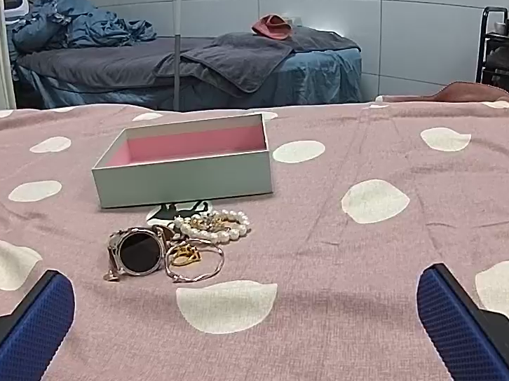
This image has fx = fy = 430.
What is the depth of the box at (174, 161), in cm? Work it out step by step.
Real span ≈ 19.6 cm
Opposite edges: (92, 170), (270, 152)
Span in pixels = √((270 - 92)² + (170 - 152)²) = 179 px
Distance from the camera = focal length · real span / span in pixels = 430 · 19.6 / 179 = 47.1 cm
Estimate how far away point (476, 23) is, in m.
1.31
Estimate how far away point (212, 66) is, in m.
1.18
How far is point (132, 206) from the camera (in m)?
0.47
